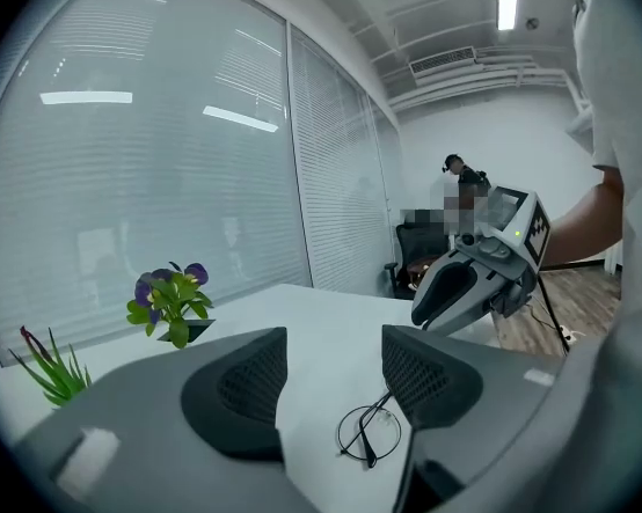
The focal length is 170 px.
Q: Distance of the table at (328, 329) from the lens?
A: 30.3 cm
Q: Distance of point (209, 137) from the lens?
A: 43.0 cm
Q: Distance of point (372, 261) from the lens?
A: 124.6 cm
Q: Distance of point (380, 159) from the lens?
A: 147.2 cm
